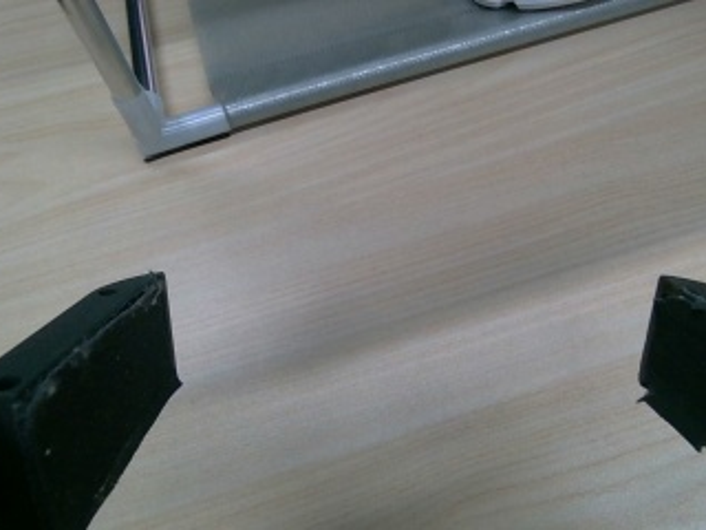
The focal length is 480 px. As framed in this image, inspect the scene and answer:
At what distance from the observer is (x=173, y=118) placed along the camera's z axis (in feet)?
0.600

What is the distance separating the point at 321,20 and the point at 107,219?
0.127m

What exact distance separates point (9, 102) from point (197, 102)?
0.090m

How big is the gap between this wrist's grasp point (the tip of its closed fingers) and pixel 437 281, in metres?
0.042

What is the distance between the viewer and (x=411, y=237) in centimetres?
16.0

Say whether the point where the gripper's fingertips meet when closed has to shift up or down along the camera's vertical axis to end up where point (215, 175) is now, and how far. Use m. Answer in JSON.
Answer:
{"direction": "up", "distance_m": 0.040}

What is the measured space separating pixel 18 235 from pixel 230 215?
0.080m

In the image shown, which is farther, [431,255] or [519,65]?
[519,65]

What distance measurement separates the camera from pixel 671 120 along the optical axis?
0.576ft

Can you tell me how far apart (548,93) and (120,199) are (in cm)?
17.1

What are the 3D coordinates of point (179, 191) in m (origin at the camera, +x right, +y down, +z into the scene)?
(-0.065, -0.028, 0.180)

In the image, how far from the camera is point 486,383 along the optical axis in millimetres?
134

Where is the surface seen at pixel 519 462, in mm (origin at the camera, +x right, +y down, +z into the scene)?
(44, 52, 123)

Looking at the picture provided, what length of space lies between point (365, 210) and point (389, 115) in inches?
1.83

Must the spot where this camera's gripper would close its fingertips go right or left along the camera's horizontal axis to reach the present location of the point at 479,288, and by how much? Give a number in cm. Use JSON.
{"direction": "right", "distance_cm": 2.7}

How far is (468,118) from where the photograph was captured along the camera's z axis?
18.5cm

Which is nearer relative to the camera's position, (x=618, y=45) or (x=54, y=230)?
(x=54, y=230)

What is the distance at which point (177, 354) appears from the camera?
14.7 centimetres

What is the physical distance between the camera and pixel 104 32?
147mm

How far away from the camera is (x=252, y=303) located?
15.4cm

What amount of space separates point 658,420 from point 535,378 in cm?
3.3

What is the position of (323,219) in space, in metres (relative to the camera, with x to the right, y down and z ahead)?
(-0.010, -0.016, 0.167)

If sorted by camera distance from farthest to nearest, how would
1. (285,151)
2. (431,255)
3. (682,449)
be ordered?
1. (285,151)
2. (431,255)
3. (682,449)

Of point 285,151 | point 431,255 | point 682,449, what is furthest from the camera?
point 285,151

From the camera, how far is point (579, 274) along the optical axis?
0.148 meters

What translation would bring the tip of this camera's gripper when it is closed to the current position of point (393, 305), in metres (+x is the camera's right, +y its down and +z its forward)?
(0.000, 0.006, 0.037)

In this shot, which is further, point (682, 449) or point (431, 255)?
point (431, 255)
